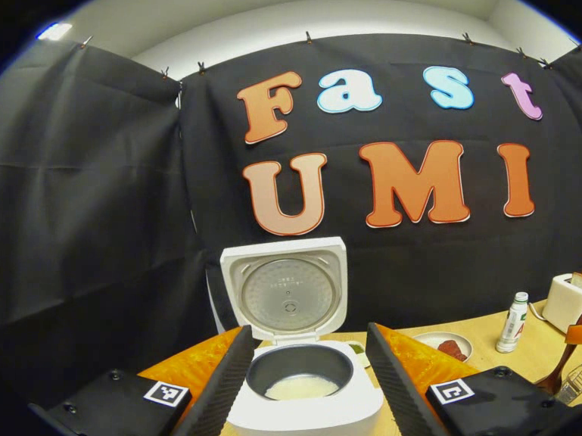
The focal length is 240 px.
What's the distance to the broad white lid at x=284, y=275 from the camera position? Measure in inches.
I'd say 17.8 inches.
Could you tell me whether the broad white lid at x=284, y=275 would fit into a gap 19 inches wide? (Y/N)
Y
